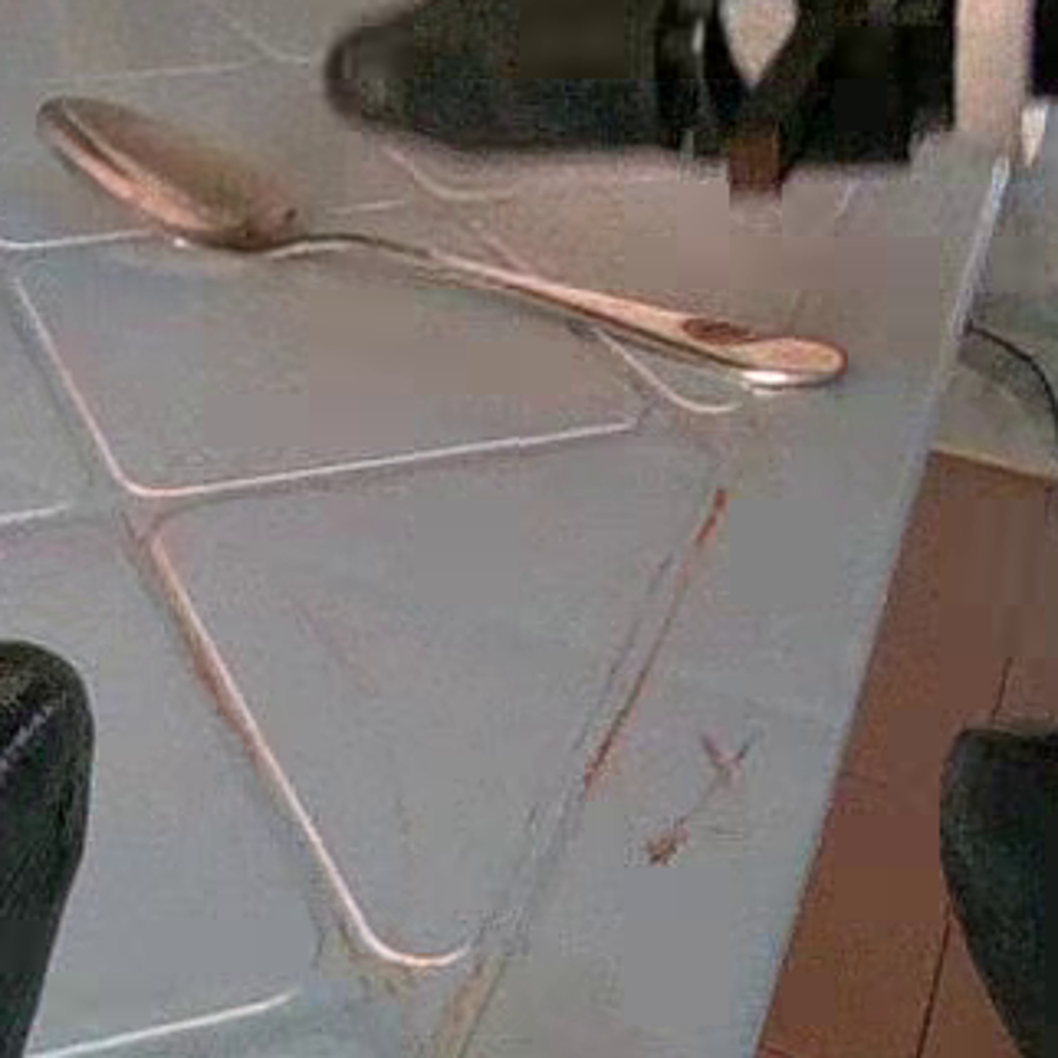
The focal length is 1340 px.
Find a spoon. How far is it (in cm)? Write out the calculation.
Pixel: (162, 172)
Opposite edges: (39, 134), (790, 386)
Span in the image = sqrt((790 - 39)**2 + (386 - 134)**2) = 792 px
True span ~ 18.1 cm
Depth = focal length * true span / span in the image = 1340 * 18.1 / 792 = 30.6 cm
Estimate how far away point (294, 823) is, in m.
0.186
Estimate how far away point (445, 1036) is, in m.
0.162
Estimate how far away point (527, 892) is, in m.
0.178
